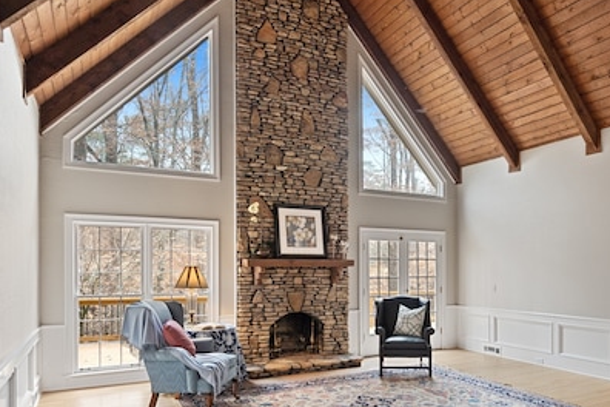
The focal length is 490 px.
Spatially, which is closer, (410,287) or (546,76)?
(546,76)

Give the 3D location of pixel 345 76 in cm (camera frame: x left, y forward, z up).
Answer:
(-66, 764, 195)

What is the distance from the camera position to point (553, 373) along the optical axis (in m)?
6.12

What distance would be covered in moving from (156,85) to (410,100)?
13.0 feet

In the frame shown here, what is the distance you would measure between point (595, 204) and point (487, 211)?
1870 millimetres

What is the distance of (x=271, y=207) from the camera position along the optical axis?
690 centimetres

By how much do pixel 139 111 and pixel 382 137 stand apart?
374 cm

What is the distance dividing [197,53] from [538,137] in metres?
5.00

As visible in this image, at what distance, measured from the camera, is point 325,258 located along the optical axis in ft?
23.2

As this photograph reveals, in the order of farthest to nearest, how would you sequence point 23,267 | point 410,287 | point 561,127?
point 410,287, point 561,127, point 23,267

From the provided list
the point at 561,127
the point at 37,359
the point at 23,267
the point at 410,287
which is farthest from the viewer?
the point at 410,287

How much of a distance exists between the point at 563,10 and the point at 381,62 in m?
3.06

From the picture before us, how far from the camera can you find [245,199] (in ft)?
22.2

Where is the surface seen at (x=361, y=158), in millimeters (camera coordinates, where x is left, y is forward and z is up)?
(-921, 7803, 717)

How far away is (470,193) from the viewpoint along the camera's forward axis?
26.9 feet

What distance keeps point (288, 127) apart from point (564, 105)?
12.2ft

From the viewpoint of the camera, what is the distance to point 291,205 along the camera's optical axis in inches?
276

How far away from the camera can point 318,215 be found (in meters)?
7.14

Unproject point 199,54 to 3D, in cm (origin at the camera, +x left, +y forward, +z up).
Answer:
(142, 701, 203)

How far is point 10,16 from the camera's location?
3.63m

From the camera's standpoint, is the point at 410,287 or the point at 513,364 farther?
the point at 410,287

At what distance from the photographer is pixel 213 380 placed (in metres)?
4.51
